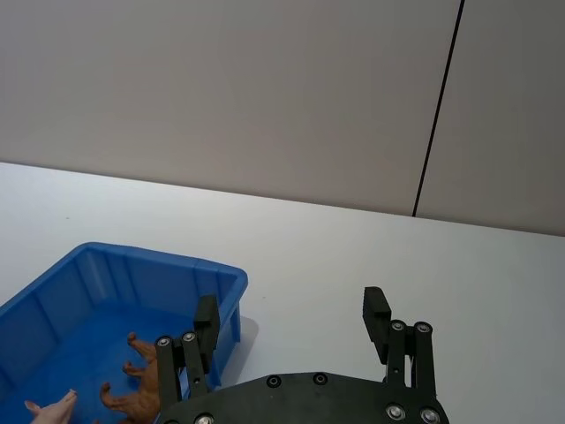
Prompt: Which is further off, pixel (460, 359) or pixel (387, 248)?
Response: pixel (387, 248)

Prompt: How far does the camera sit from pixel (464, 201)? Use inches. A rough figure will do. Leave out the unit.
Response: 20

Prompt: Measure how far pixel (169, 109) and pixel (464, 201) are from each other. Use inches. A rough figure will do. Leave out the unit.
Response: 18

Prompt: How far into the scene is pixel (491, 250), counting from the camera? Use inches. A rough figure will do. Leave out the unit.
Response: 18

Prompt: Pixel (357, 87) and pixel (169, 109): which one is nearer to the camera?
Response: pixel (357, 87)

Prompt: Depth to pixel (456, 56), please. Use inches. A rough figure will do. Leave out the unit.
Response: 16

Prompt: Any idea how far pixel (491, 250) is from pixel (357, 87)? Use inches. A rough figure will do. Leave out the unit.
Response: 11

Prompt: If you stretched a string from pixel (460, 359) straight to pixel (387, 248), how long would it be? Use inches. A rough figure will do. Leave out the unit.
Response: 7

